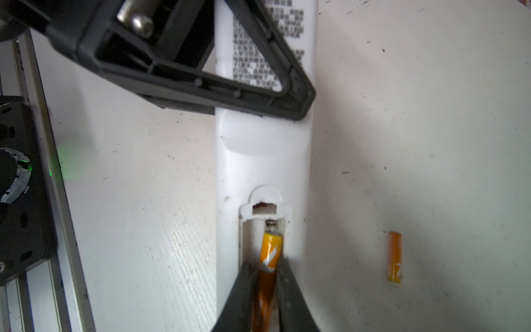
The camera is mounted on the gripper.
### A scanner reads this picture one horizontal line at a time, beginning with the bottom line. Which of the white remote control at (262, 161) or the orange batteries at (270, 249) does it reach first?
the orange batteries

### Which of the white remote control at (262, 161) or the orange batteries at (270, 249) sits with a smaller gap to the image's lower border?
the orange batteries

